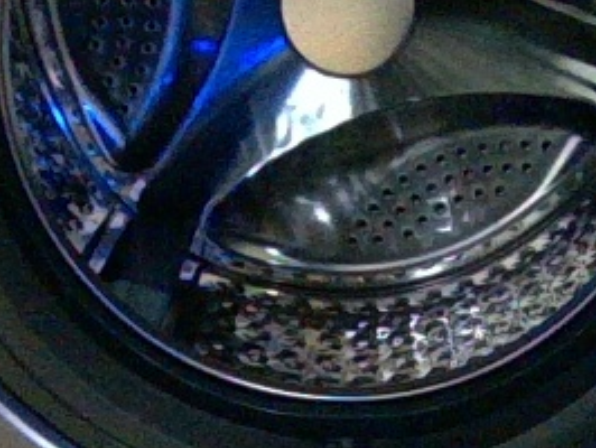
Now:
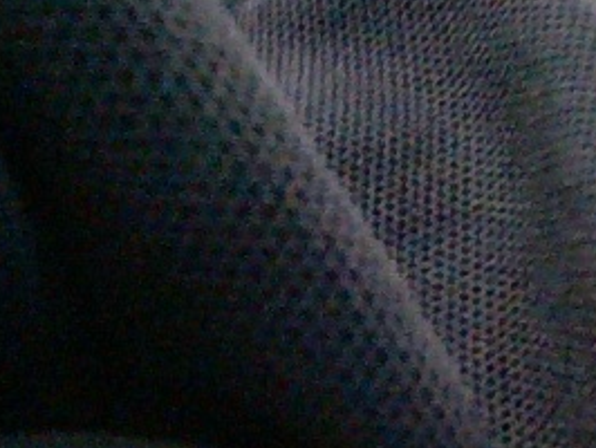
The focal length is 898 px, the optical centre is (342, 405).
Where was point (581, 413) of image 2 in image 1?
out of view
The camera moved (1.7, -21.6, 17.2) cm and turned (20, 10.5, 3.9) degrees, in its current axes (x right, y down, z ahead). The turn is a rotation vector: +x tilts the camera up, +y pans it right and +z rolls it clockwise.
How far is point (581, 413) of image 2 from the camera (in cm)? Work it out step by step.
Match in image 1: out of view, so can't triangulate
Depth ≈ 6.3 cm
